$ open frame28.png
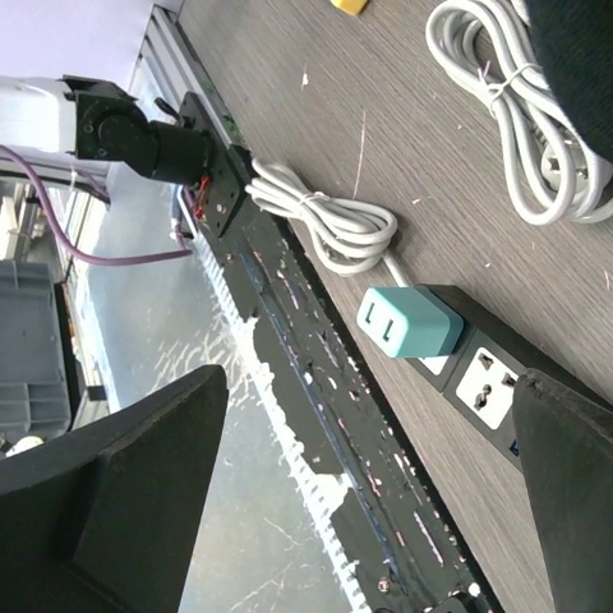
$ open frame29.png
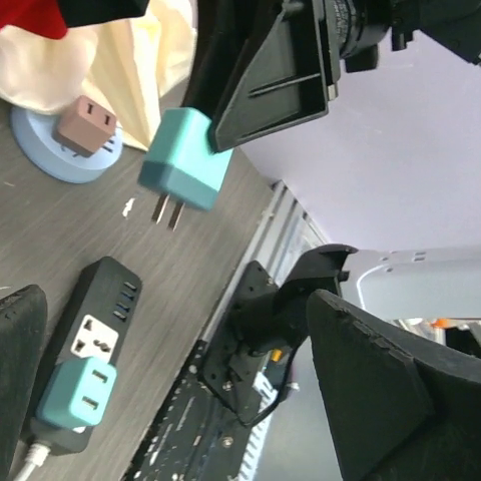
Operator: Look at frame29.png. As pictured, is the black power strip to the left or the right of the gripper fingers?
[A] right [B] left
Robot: [B]
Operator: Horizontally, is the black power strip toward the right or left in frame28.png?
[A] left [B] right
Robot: [B]
